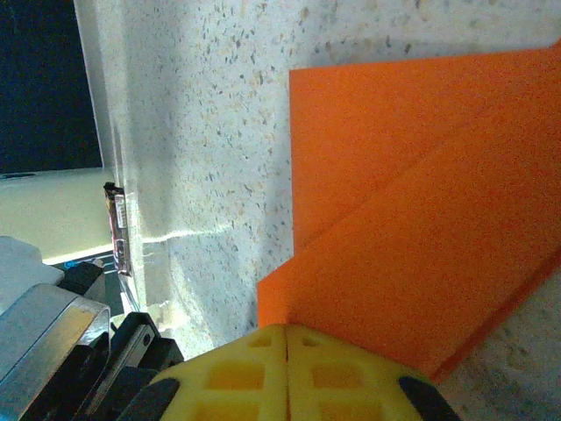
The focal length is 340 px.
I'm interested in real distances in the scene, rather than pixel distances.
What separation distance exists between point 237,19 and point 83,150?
2.092 feet

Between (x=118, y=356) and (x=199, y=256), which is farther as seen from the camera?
(x=199, y=256)

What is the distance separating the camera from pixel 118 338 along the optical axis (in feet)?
0.541

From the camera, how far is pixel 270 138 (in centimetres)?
11.9

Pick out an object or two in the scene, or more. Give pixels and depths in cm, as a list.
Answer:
- paper (421,228): 6.2 cm

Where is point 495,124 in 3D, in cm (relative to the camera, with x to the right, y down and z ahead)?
(3.3, -1.4, 5.3)

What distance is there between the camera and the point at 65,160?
639 mm

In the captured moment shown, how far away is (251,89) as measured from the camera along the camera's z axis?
0.408ft

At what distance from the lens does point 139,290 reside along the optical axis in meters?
0.492

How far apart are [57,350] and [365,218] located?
0.090 metres

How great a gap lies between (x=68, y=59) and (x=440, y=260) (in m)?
0.735

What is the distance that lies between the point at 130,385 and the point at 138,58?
226mm

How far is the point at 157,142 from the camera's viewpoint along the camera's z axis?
0.253m

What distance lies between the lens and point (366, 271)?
0.231ft

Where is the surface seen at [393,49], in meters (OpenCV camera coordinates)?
(0.023, -0.035, 0.072)

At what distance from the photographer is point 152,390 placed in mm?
60

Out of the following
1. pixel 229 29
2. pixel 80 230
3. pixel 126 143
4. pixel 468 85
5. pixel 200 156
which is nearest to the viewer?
pixel 468 85

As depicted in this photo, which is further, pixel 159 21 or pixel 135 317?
pixel 159 21
